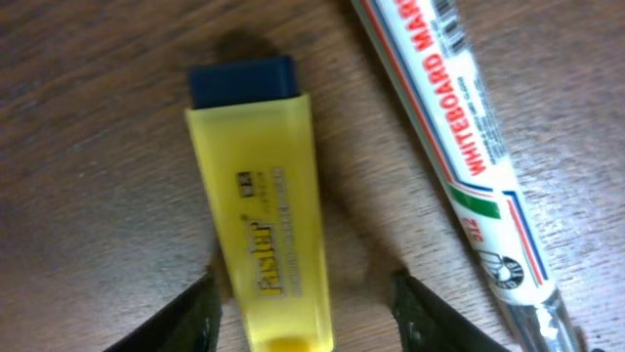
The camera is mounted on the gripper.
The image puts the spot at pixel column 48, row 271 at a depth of 10 centimeters.
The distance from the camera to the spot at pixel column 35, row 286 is 10 centimeters.
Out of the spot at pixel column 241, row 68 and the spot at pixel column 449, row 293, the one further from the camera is the spot at pixel column 449, row 293.
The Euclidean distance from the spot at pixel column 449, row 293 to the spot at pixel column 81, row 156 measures 11 centimeters.
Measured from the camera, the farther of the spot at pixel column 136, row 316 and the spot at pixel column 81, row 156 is the spot at pixel column 136, row 316.
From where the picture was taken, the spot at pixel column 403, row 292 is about 9 centimeters away.
